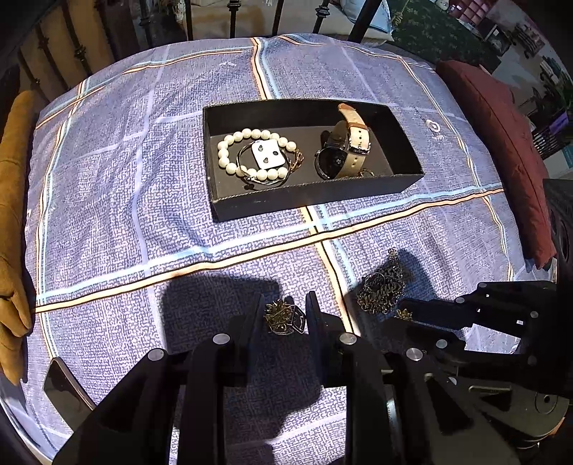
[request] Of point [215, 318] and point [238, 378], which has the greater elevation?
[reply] Point [238, 378].
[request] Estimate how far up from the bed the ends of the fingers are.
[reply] 3.8 cm.
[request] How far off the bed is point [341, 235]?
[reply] 0.0 cm.
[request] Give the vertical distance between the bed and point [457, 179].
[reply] 1.6 cm.
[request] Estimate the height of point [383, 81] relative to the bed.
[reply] 2.9 cm.
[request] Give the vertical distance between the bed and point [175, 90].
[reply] 1.9 cm.
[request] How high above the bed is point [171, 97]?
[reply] 1.7 cm.
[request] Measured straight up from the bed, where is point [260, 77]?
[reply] 1.7 cm.
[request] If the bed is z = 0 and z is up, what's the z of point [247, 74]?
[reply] 1.6 cm.
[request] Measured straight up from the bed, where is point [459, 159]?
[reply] 2.5 cm.
